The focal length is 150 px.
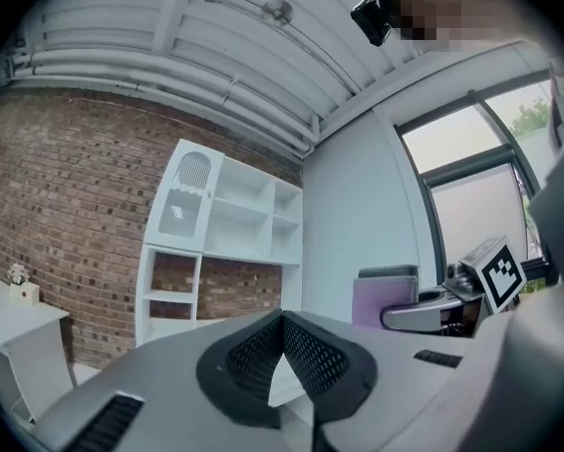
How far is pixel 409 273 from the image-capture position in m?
0.151

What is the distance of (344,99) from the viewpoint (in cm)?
127.4

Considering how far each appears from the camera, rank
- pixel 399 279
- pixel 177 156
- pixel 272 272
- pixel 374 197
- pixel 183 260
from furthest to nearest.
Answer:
pixel 272 272, pixel 374 197, pixel 183 260, pixel 177 156, pixel 399 279

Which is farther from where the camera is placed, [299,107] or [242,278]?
[299,107]

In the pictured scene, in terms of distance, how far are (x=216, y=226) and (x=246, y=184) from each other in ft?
1.388

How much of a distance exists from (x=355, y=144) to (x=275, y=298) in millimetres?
1659

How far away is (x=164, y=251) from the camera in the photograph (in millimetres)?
673

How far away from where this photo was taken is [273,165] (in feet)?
5.316

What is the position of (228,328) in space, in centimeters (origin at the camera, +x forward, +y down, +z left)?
(6.8, 5.5, 2.9)

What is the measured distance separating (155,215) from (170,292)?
19.10 inches

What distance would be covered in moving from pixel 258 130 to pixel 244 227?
3.310 feet

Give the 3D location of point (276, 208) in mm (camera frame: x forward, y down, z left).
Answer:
(1392, -168, 51)

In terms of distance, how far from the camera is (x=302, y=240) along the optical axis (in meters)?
1.161

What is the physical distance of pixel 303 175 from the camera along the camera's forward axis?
184.8cm

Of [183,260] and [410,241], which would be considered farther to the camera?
[183,260]

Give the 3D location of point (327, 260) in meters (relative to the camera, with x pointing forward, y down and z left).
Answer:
(1.292, 0.311, -0.406)

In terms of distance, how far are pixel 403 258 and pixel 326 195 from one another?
0.913 m

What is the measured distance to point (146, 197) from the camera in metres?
0.845

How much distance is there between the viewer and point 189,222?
72.9 cm

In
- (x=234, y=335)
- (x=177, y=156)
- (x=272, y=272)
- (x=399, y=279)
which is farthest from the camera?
(x=272, y=272)

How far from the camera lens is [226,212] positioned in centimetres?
102.2

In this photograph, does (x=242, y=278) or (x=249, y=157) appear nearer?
(x=242, y=278)

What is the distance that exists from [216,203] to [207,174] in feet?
0.606
